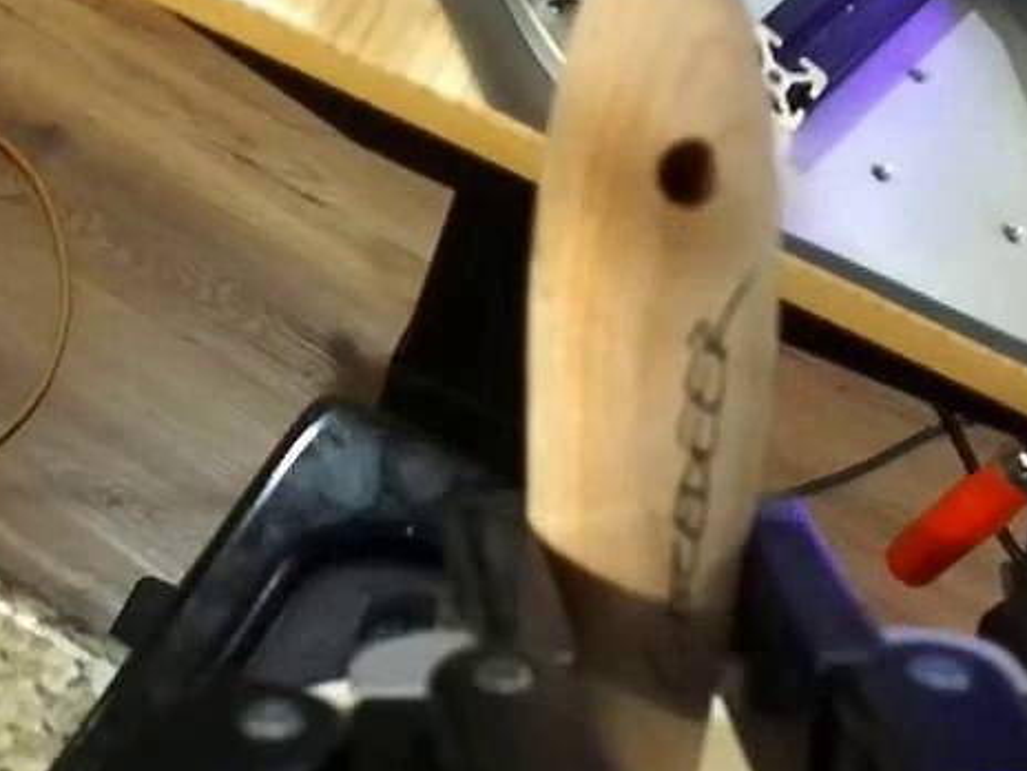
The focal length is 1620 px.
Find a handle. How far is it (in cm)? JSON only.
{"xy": [656, 204], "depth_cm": 13.8}
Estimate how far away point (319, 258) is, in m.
1.485
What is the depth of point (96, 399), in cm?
138.9
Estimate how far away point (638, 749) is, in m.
0.165
